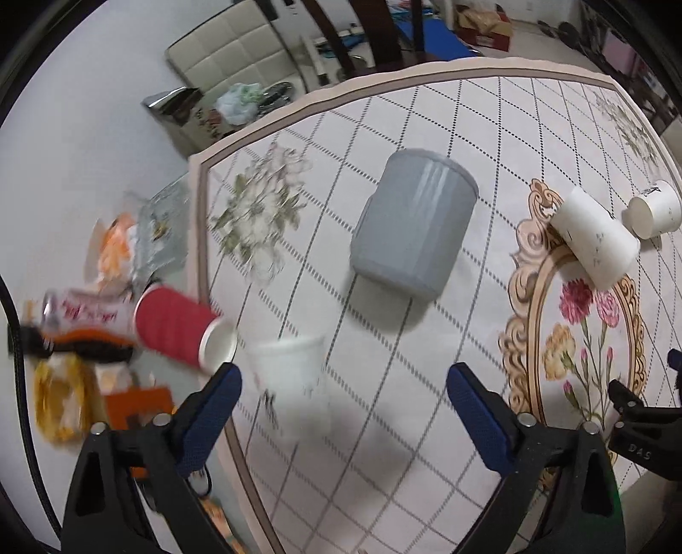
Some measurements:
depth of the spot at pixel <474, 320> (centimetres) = 21.7
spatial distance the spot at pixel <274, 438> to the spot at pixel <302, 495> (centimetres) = 8.2
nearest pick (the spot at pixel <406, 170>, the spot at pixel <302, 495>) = spot at pixel <406, 170>
